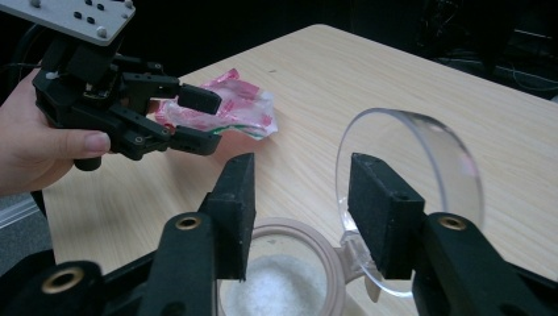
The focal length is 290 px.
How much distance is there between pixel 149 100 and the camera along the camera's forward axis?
26.9 cm

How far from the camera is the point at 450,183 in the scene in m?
0.096

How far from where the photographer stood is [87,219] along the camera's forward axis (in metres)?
0.312

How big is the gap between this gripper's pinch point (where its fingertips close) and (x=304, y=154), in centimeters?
24.5

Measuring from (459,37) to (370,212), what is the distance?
2038mm

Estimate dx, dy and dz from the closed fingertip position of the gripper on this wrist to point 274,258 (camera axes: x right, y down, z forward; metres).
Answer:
(-0.012, 0.060, 0.075)

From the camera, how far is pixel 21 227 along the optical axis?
1094 millimetres

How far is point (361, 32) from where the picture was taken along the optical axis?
1523 mm

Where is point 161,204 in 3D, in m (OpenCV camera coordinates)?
(-0.131, 0.052, 0.318)

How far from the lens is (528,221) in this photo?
0.881 ft

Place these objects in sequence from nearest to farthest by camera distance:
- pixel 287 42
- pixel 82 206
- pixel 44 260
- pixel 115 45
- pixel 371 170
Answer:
pixel 371 170 < pixel 115 45 < pixel 82 206 < pixel 44 260 < pixel 287 42

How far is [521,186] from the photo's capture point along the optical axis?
298 mm

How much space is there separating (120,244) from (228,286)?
0.173m

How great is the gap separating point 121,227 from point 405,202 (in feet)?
1.015

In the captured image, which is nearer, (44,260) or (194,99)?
(194,99)

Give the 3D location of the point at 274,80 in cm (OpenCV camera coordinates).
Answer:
(-0.7, -13.1, 49.0)

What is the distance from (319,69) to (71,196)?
0.414m

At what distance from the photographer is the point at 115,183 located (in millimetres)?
346

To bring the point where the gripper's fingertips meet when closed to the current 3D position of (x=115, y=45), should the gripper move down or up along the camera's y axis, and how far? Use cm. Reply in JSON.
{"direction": "up", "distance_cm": 8.4}

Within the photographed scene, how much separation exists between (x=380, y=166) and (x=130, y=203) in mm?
310

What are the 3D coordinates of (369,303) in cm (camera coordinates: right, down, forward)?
(7.3, 11.7, 22.9)

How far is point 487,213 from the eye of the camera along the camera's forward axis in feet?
0.911

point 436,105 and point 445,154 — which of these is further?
point 436,105

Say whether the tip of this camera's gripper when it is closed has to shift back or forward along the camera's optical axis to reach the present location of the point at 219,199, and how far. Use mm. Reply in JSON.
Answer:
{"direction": "back", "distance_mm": 41}

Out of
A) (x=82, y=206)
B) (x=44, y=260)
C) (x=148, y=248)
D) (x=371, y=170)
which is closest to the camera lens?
(x=371, y=170)

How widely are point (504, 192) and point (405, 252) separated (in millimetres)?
296
